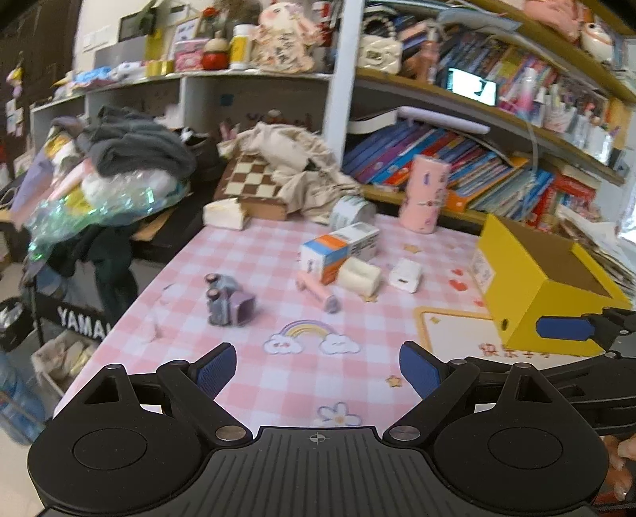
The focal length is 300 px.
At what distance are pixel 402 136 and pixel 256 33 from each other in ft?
1.45

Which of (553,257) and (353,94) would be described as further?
(353,94)

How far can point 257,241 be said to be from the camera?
512 millimetres

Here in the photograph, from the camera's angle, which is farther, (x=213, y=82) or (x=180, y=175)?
(x=213, y=82)

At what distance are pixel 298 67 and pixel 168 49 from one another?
0.59 m

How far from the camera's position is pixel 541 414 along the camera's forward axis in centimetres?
5.5

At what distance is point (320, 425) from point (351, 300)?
0.20m

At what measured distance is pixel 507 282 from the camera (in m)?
0.38

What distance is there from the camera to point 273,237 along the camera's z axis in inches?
20.90

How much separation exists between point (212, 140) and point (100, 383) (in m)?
0.60

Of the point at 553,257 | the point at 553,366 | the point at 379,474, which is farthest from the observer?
the point at 553,257

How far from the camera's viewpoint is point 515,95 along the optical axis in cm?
55.8

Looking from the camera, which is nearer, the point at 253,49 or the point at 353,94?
the point at 253,49

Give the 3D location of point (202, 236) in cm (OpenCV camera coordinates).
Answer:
(-20.9, -7.0, 50.2)

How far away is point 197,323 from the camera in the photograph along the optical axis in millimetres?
327

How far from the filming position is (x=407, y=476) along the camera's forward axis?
46 mm

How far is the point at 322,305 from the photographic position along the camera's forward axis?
384mm

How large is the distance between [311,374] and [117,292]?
37.7 centimetres

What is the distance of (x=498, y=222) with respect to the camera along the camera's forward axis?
0.43 metres

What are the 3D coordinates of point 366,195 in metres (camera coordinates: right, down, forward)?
(0.116, -0.196, 0.704)

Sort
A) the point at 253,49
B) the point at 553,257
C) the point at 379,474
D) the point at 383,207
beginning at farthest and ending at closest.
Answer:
the point at 383,207 > the point at 253,49 > the point at 553,257 > the point at 379,474

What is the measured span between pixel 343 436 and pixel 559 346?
464 millimetres

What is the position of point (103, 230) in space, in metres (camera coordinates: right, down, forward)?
(-0.366, -0.075, 0.403)
